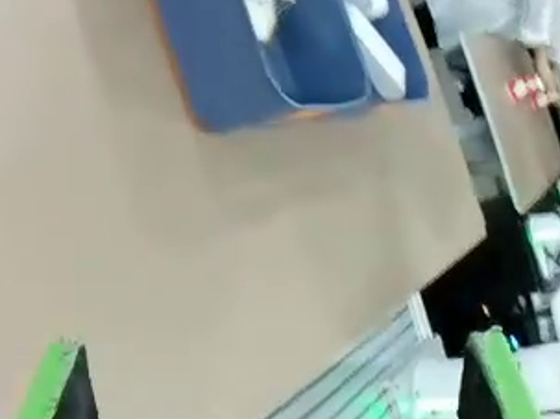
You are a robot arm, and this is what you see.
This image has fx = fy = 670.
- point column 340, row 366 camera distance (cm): 94.5
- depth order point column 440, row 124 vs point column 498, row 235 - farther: point column 498, row 235
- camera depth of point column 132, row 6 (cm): 55.1
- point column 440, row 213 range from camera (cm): 103.2
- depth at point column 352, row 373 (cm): 96.5
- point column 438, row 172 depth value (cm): 107.4
